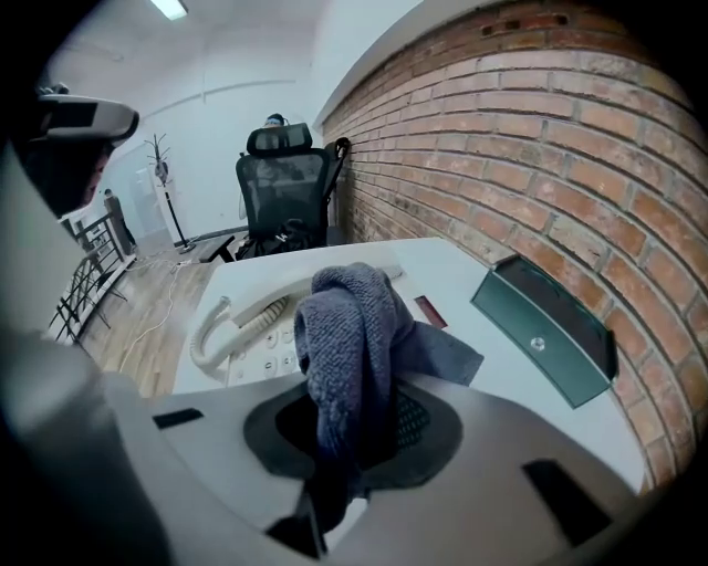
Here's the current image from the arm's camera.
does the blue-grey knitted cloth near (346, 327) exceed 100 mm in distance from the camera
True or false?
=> false
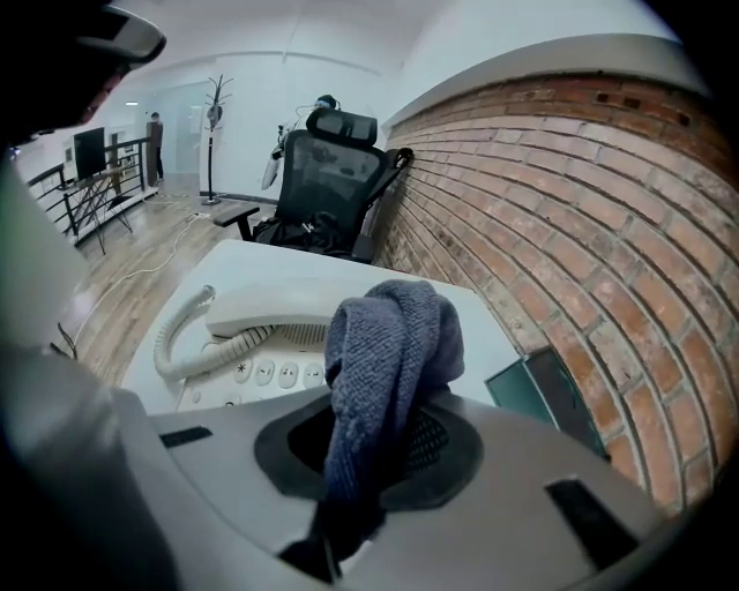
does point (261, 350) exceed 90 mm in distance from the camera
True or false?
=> true
